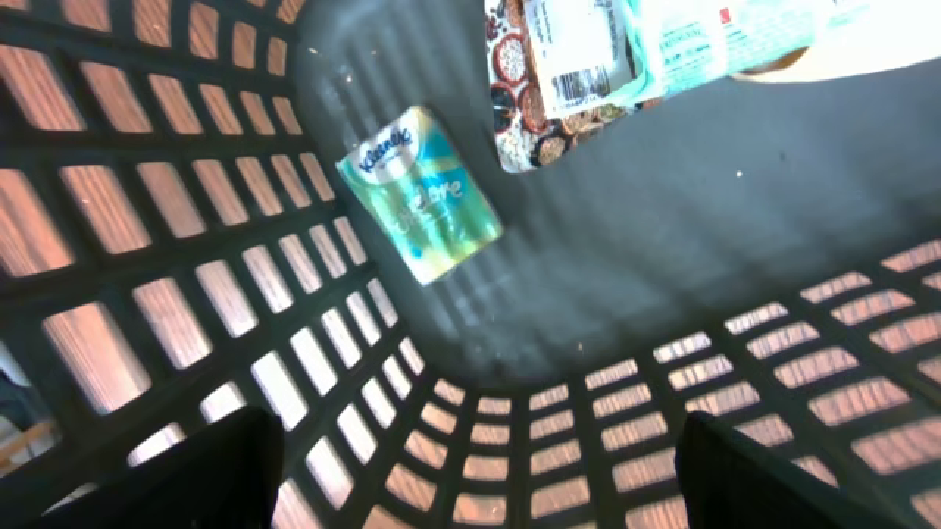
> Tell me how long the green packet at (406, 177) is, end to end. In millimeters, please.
~72 millimeters
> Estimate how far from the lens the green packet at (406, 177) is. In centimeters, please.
~22.6 centimeters
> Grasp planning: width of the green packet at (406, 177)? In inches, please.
~1.9 inches
